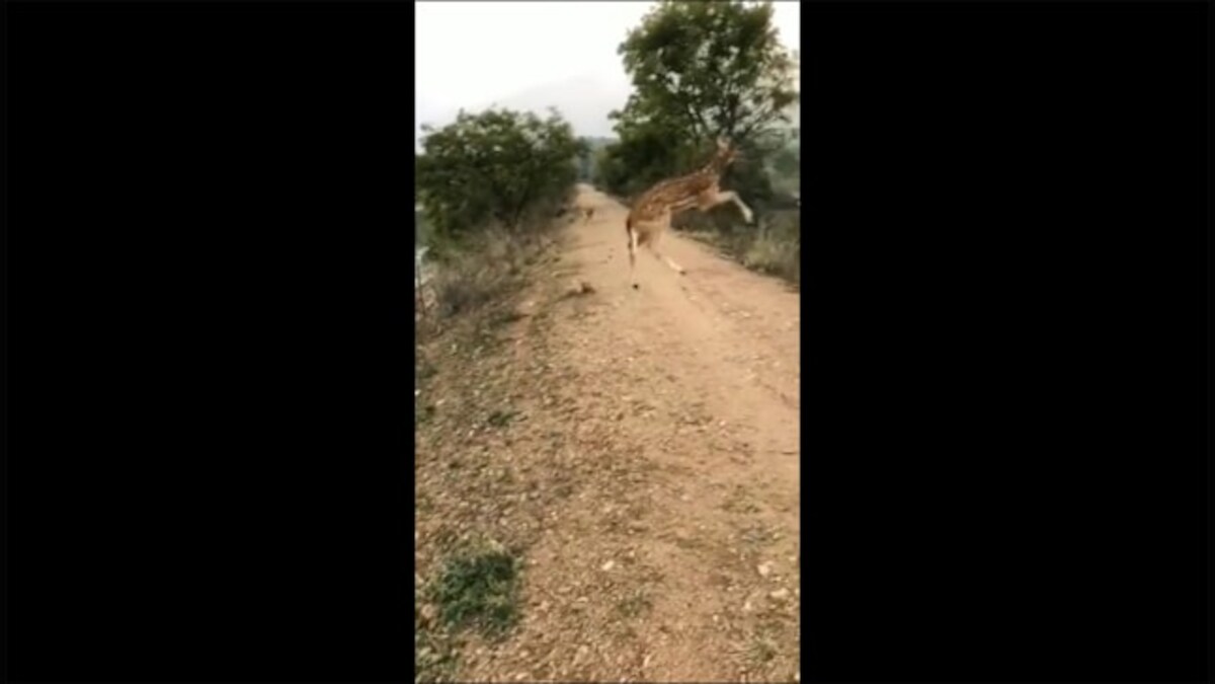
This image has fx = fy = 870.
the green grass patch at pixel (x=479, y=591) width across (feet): 1
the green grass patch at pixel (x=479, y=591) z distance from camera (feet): 11
